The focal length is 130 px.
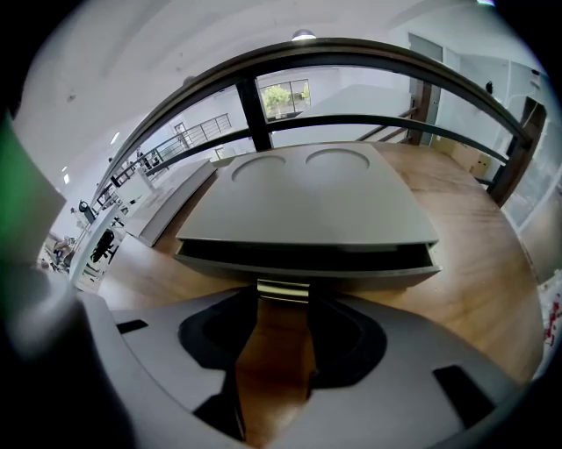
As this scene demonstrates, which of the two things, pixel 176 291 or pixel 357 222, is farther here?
pixel 176 291

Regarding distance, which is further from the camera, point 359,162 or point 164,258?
point 164,258

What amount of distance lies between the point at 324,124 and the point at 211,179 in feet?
1.238

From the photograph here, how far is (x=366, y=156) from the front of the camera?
149mm

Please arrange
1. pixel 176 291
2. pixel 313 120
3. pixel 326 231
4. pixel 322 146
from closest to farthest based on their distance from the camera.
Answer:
pixel 326 231
pixel 176 291
pixel 322 146
pixel 313 120

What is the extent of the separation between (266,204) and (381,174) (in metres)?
0.131

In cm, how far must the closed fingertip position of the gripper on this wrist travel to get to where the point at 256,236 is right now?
4.5

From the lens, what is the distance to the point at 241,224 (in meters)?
0.115

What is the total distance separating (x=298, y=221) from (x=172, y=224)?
0.283 m

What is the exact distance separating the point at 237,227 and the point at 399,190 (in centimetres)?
15.9

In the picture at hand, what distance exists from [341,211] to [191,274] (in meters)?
0.199

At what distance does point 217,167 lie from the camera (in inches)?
14.77

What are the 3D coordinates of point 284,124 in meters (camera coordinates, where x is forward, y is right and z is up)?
(0.360, 0.010, 0.315)

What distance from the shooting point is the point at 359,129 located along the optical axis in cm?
141.8

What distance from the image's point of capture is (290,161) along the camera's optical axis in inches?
6.80

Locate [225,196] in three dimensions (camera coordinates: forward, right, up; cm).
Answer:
(15.0, -6.8, 3.2)

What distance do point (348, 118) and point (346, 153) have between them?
288mm

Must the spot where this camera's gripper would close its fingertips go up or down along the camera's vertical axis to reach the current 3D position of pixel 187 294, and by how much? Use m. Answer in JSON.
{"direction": "down", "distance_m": 0.040}

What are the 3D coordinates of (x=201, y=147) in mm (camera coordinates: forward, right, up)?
(450, -328, 312)

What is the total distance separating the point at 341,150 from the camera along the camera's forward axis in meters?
0.171

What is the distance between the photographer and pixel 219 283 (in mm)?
144

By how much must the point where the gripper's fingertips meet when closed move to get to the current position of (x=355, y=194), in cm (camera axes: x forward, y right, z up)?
(0.7, 7.6, 8.1)

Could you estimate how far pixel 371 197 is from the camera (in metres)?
0.107

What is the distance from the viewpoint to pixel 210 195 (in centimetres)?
16.1

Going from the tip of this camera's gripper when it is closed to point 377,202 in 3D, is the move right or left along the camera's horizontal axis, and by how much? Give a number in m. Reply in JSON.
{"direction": "right", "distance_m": 0.092}

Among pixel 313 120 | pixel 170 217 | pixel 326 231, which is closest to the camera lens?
pixel 326 231

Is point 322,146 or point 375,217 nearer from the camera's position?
point 375,217
